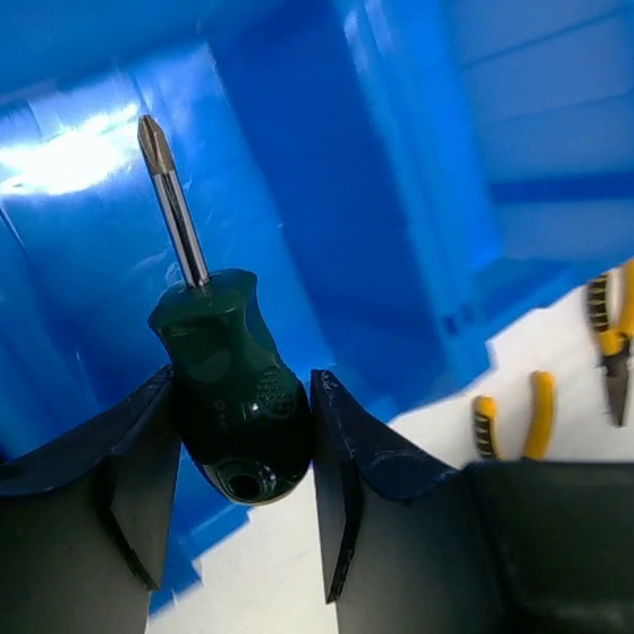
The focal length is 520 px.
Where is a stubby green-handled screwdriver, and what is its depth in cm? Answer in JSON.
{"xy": [242, 415], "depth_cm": 12.9}
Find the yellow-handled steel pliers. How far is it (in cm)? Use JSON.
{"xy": [614, 337], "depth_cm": 42.6}
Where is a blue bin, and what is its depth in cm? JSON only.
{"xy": [422, 168], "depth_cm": 19.6}
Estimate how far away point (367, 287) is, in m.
0.246
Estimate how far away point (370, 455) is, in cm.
8.4
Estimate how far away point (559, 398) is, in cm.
43.1
